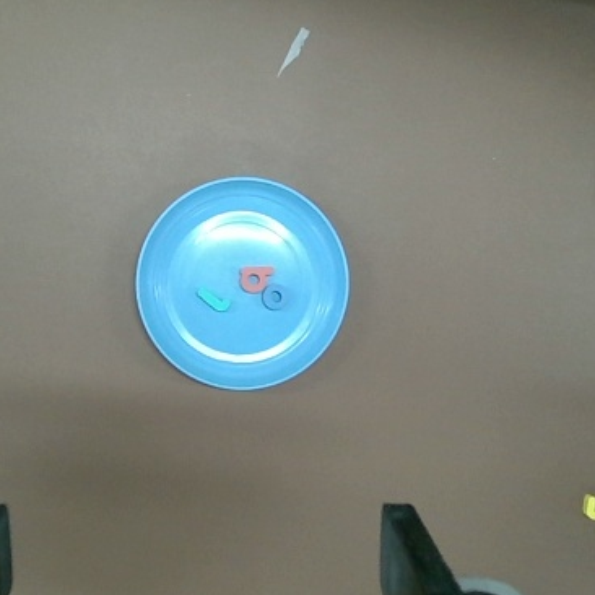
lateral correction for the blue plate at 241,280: Right.
